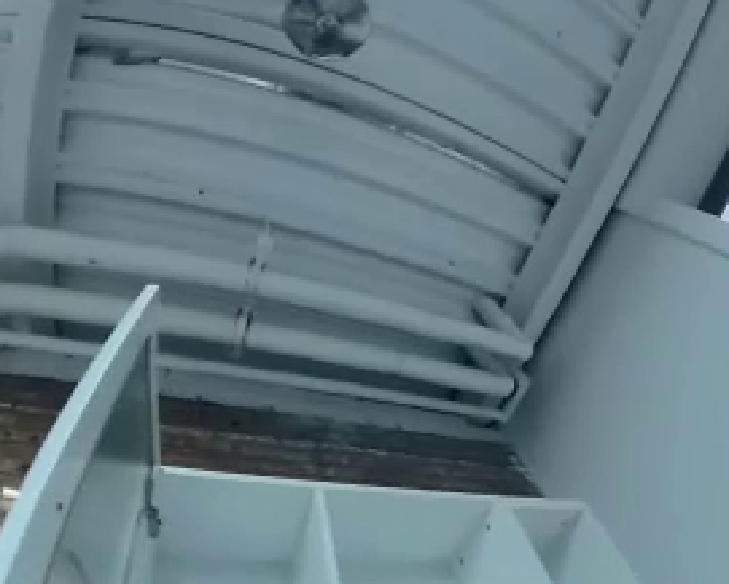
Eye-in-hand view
1. Between the point at (345, 141) and the door, what's closest to the camera?
door
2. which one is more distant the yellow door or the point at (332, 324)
Not in view
